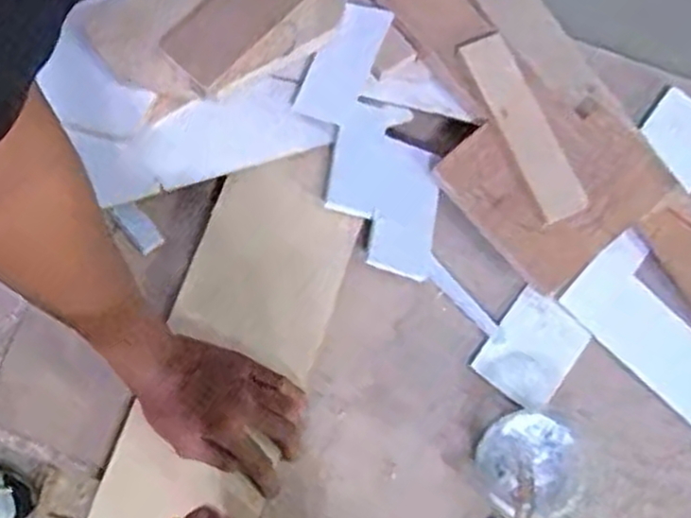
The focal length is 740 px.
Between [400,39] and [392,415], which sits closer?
[392,415]

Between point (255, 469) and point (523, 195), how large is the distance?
33.4cm

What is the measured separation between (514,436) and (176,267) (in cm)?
32.5

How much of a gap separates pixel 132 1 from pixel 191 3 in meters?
0.055

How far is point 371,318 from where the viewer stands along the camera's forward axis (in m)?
0.668

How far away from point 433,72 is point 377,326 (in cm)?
24.0

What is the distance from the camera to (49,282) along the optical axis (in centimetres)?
39.9

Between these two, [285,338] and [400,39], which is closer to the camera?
[285,338]

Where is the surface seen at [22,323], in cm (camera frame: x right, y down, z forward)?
(-28.1, 5.5, 60.3)

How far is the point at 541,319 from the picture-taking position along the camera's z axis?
684 millimetres

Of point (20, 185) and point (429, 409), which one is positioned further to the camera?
point (429, 409)

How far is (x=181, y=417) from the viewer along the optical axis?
1.787ft

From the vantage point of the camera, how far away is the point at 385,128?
27.91 inches

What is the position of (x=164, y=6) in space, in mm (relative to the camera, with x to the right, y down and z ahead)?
(-171, -234, 687)

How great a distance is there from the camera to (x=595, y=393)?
2.257 ft

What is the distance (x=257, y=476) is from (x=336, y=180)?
0.895 ft

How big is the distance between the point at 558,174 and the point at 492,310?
5.15 inches

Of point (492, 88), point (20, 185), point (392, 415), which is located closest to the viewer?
point (20, 185)

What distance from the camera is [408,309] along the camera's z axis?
2.214 ft

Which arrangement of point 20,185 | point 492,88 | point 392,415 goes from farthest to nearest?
1. point 492,88
2. point 392,415
3. point 20,185

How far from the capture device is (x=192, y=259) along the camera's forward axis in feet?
2.155

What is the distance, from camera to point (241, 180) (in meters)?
0.673

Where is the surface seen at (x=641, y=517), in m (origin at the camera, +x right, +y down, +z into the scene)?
(0.241, 0.218, 0.661)
